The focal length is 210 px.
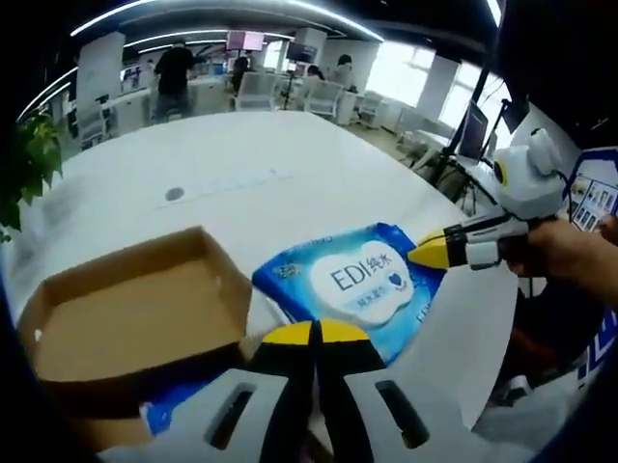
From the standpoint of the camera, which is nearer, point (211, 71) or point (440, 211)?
point (440, 211)

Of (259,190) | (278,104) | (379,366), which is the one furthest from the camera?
(278,104)

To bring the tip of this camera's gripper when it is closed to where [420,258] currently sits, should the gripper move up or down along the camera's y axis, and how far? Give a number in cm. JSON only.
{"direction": "up", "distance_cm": 2.1}

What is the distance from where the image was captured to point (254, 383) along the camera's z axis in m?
0.049

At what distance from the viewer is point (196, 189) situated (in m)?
0.330

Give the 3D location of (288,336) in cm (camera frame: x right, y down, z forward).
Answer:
(-1.3, 4.8, 8.4)

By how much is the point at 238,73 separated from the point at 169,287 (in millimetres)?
2661

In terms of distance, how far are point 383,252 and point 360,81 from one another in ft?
18.736

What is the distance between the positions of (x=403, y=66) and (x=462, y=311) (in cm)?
553.3

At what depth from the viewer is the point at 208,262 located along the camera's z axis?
21.2 cm

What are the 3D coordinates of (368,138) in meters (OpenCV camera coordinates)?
(0.949, -1.681, 3.401)

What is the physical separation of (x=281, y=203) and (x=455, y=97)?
4.842m

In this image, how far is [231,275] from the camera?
13.5cm

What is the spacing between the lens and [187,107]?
182.8 cm

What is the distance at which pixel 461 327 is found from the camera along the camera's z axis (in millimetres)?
234

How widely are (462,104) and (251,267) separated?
4.915 metres

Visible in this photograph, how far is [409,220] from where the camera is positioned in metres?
0.407

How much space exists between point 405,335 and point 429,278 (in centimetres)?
7.6

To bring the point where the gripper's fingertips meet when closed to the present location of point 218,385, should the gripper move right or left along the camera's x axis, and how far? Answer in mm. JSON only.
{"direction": "left", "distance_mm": 29}

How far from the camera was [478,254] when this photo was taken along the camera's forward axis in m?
0.136

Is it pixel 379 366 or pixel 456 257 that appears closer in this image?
pixel 379 366

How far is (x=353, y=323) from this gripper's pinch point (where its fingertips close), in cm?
3.4

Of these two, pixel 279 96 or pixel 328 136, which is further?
pixel 279 96

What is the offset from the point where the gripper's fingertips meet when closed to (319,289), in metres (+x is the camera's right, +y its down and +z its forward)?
(0.004, -0.007, 0.018)

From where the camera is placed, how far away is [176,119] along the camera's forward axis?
1.839 meters

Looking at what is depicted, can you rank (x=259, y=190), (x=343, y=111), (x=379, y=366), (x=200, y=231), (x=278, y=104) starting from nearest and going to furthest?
(x=379, y=366), (x=200, y=231), (x=259, y=190), (x=278, y=104), (x=343, y=111)

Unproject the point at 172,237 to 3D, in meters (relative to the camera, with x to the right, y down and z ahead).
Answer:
(-0.167, 0.009, 0.194)
